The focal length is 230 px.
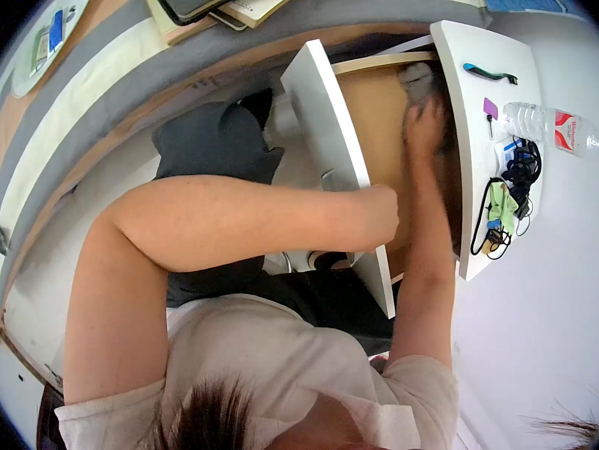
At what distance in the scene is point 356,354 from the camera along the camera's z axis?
0.220 meters

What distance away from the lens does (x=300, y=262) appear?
856 mm

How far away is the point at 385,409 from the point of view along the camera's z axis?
0.426ft

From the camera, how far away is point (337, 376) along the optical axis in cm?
19.0

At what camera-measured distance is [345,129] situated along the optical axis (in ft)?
0.760

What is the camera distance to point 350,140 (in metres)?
0.238

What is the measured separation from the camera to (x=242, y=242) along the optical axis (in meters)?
0.174

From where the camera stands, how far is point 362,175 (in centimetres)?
25.6

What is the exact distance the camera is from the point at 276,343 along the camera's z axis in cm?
20.5
